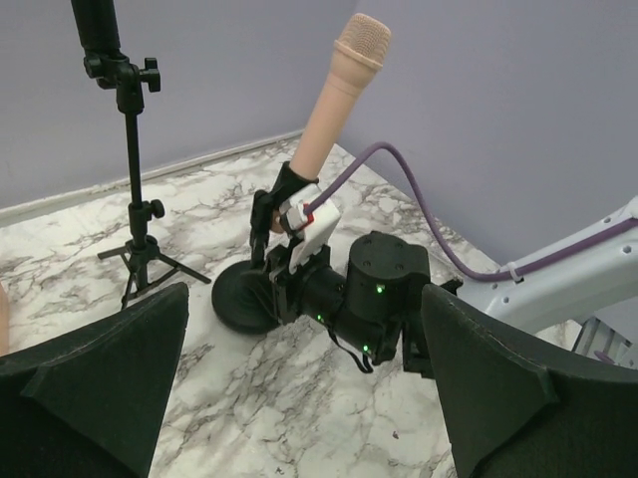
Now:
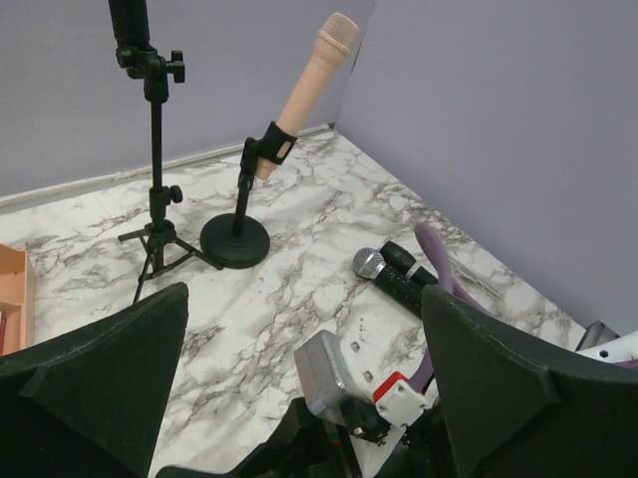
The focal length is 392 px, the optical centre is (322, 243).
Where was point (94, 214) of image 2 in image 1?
[71, 231]
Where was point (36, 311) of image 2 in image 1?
[10, 340]
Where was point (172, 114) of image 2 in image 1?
[151, 122]
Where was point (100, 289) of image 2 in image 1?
[80, 312]
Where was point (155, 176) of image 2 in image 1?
[133, 192]
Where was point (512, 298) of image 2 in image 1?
hidden
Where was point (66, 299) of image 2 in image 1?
[43, 325]
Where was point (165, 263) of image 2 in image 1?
[150, 280]
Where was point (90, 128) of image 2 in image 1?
[63, 141]
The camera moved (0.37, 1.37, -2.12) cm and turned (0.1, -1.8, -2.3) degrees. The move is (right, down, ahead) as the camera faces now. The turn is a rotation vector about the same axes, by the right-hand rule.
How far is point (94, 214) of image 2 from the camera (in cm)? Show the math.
Same point in image 1: (71, 231)
Lens distortion: small
Corrected for the turn = (71, 231) rotated by (-0.1, 1.8, 2.3) degrees = (89, 222)
Parallax in y = 222 - 214 = 8 px, too small to triangulate
Estimated depth ≈ 60.3 cm
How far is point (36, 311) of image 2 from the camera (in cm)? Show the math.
Same point in image 1: (10, 340)
Lens distortion: small
Corrected for the turn = (10, 340) rotated by (-0.1, 1.8, 2.3) degrees = (26, 326)
Parallax in y = 326 - 311 = 15 px
Pixels from centre = 326 - 243 = 83 px
Depth = (focal length × move down - pixels from centre × move ahead) / parallax = (392 × 1.37 - 83 × (-2.12)) / 15 = (537.04 - (-175.96)) / 15 = 713 / 15 = 47.5 cm
